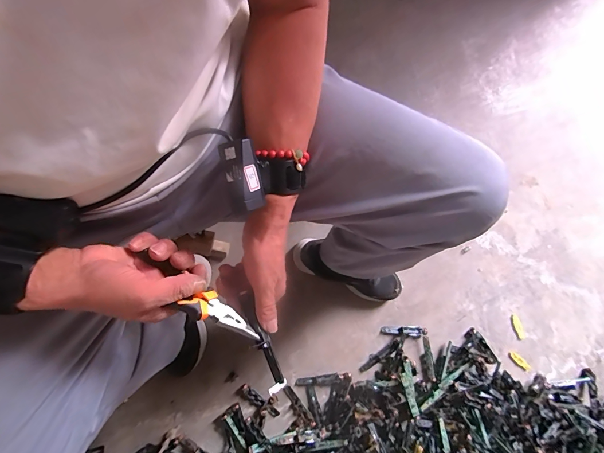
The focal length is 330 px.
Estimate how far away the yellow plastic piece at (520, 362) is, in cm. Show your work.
Edges: (508, 351), (529, 370)
Physical size ~ 6.9 cm
Size in the image = sqrt((529 - 508)**2 + (370 - 351)**2) = 28 px
Depth = focal length * physical size / size in the image = 330 * 6.9 / 28 = 81.3 cm
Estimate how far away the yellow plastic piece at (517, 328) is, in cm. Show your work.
Edges: (512, 314), (522, 340)
Physical size ~ 7.1 cm
Size in the image = sqrt((522 - 512)**2 + (340 - 314)**2) = 28 px
Depth = focal length * physical size / size in the image = 330 * 7.1 / 28 = 83.7 cm
